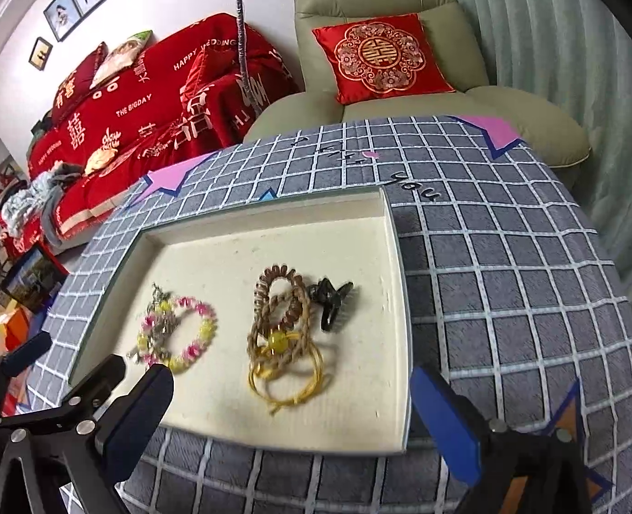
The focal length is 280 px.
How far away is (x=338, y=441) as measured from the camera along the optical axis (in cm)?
14.4

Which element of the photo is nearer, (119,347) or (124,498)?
(124,498)

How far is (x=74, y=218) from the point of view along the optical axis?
114.4 cm

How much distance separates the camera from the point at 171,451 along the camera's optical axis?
152 millimetres

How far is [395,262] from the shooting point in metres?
0.20

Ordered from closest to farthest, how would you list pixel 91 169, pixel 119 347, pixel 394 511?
pixel 394 511 → pixel 119 347 → pixel 91 169

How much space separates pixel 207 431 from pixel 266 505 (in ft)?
0.23

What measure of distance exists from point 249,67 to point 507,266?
4.227ft

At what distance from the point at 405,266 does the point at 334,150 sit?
0.748 feet

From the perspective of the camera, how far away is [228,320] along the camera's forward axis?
0.22m

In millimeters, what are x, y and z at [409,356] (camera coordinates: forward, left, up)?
(144, -53, -54)

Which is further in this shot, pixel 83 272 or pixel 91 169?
pixel 91 169

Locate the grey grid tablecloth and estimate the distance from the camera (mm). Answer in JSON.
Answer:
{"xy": [504, 294], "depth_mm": 186}

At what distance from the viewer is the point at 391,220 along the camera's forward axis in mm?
215

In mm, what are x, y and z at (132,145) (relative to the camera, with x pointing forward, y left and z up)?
(1300, 1044, 690)

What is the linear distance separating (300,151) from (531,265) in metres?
0.34

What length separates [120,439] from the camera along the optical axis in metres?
0.05

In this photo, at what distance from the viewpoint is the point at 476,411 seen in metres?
0.07

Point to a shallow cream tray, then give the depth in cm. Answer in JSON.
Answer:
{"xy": [396, 266], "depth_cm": 19.7}
